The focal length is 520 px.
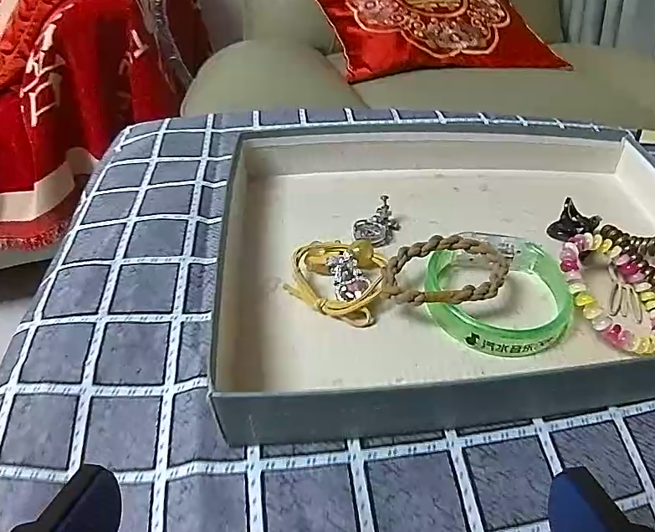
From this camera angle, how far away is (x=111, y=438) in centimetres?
19.4

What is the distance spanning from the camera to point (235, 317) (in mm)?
233

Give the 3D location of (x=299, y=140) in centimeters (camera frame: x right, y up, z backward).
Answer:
(-1.9, 8.3, -33.6)

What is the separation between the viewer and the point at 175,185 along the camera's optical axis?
343mm

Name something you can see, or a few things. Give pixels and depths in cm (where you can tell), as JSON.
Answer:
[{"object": "braided brown band", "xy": [446, 271]}, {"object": "shallow grey-rimmed tray", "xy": [497, 399], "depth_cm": 18.3}, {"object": "pastel bead bracelet", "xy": [612, 292]}, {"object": "red cushion", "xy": [428, 7], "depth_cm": 84.9}, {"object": "charm", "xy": [336, 277], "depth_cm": 25.1}, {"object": "green bangle", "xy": [499, 301]}]

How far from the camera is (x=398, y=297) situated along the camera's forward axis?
0.24 m

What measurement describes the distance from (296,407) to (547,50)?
3.065 feet

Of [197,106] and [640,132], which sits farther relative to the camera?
[197,106]

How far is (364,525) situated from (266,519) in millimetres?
35

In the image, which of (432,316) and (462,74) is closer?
(432,316)

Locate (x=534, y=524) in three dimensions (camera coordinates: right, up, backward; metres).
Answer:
(0.077, -0.093, -0.162)

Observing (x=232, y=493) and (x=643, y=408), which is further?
(x=643, y=408)

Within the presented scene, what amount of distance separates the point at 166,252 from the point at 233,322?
0.273 ft

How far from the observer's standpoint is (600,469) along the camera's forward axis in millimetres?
177

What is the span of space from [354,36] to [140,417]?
823mm

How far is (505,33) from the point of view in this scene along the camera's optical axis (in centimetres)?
85.3

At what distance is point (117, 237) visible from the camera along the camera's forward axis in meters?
0.29

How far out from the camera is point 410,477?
0.18 m
